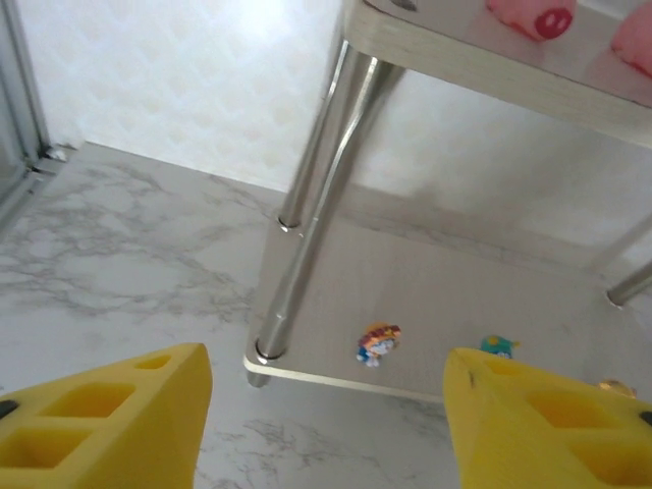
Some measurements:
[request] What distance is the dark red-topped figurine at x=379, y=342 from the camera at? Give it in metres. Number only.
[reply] 0.344
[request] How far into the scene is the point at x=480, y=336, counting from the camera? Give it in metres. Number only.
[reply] 0.431
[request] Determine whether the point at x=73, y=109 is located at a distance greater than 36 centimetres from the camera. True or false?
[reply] true
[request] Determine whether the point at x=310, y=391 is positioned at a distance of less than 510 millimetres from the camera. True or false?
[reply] true
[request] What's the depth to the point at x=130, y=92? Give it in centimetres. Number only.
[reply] 48.6
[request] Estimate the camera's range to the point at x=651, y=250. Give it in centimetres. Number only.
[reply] 64.4
